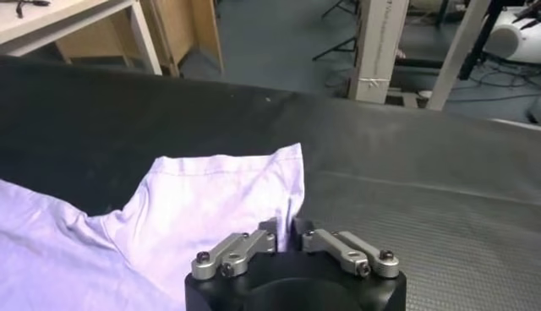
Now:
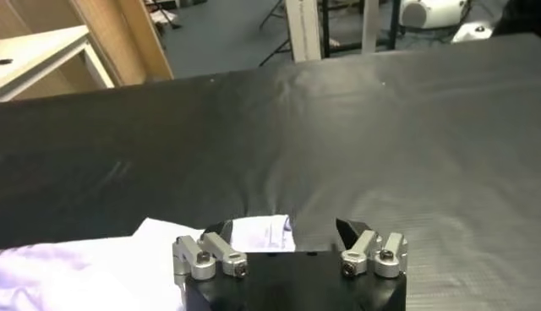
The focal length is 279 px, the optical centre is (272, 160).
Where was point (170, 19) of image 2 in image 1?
out of view
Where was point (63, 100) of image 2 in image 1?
[78, 75]
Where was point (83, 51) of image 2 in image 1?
[130, 8]
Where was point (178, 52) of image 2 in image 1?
[232, 25]
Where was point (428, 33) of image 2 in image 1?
[513, 67]
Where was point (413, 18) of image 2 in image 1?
[501, 46]
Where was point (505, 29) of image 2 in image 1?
out of view
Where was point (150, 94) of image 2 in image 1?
[183, 97]
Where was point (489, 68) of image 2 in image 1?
out of view
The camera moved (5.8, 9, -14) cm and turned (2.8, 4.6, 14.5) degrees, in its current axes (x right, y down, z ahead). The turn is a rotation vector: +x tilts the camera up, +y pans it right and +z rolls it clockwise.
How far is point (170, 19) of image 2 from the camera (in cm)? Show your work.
Same point in image 1: out of view, so can't triangulate
Depth by eye ~ 383.1 cm
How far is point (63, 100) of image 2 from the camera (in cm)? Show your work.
Same point in image 1: (78, 75)
Lens distortion: small
Without the rotation = (78, 75) rotated by (-2.8, -4.6, -14.5) degrees = (30, 141)
Disparity in y = 141 - 100 = 41 px
Pixels from centre = 141 - 160 = -19 px
Depth = (focal length * move down - pixels from centre * move ahead) / disparity = (279 * 9 - (-19) * (-14)) / 41 = (2511 - 266) / 41 = 2245 / 41 = 54.8 cm
